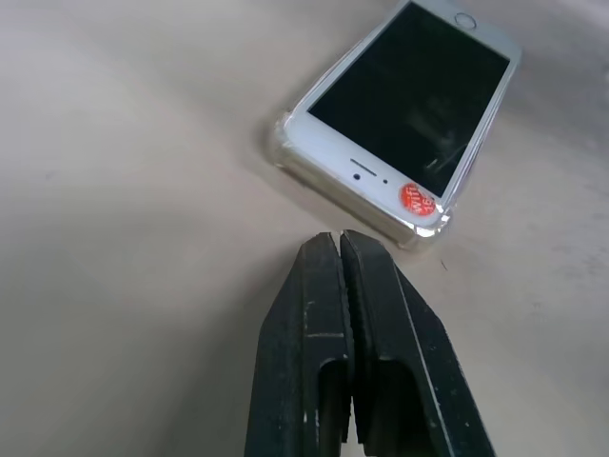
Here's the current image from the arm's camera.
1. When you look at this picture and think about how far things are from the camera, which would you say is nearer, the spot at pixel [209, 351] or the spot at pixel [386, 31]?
the spot at pixel [209, 351]
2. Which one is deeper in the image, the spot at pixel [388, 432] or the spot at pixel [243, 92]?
the spot at pixel [243, 92]
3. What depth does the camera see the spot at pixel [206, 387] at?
about 7.9cm
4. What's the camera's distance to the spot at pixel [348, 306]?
about 6.7cm
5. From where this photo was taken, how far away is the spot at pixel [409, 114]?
about 13.2cm
